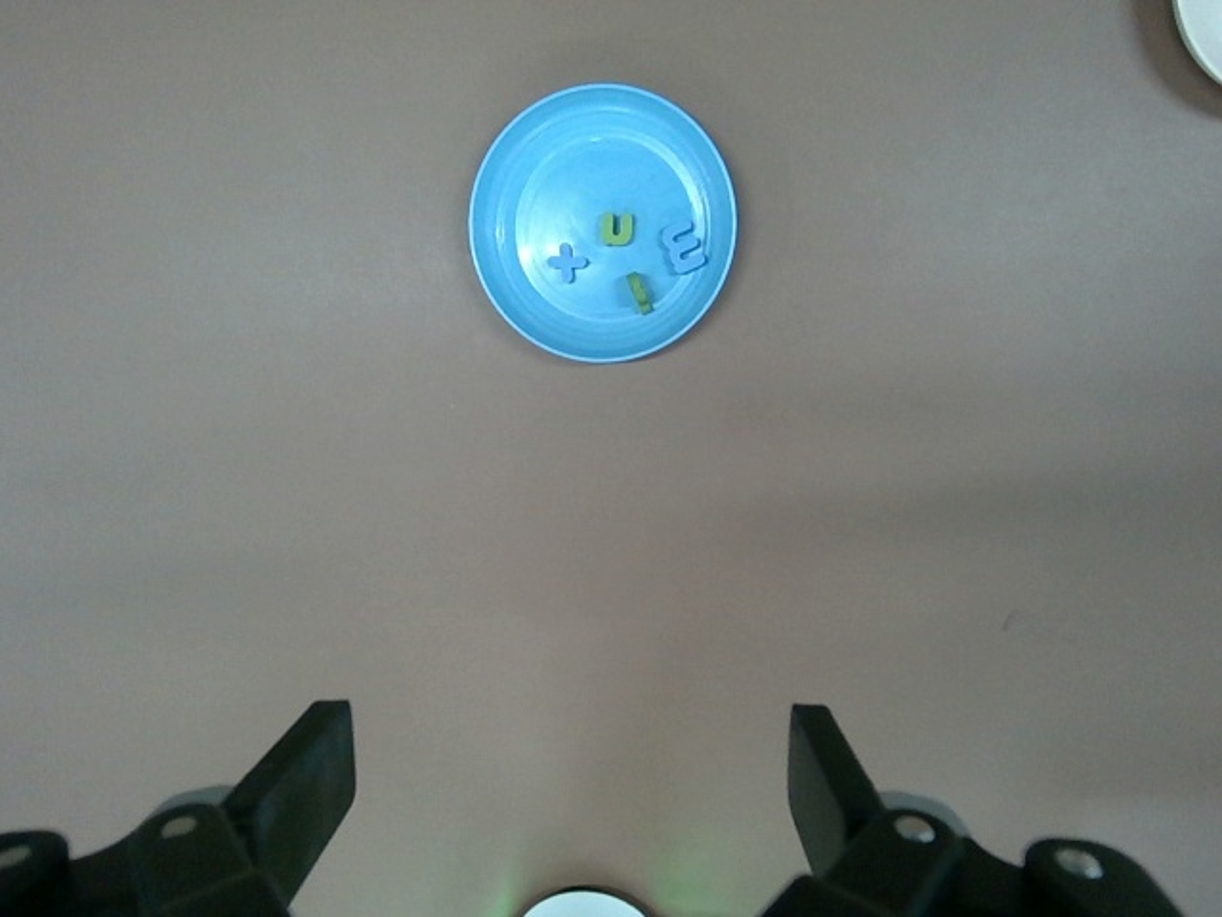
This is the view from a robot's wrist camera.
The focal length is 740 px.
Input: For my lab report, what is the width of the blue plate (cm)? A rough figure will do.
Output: 20 centimeters.
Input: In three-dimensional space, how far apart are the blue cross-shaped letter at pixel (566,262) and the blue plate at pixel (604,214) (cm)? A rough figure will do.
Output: 5 centimeters.
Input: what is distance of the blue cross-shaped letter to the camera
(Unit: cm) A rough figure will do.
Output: 57 centimeters.
